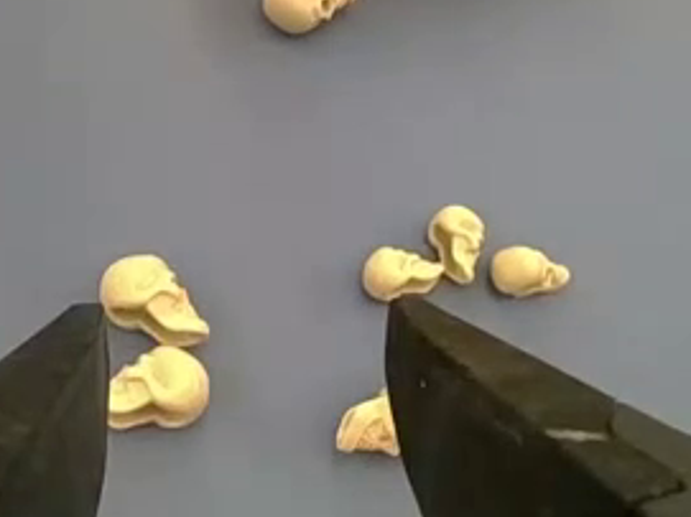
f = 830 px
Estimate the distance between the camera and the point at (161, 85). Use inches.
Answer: About 11.1 inches
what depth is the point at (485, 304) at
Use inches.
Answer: About 10.8 inches
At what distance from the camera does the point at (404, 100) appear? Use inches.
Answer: About 11.9 inches
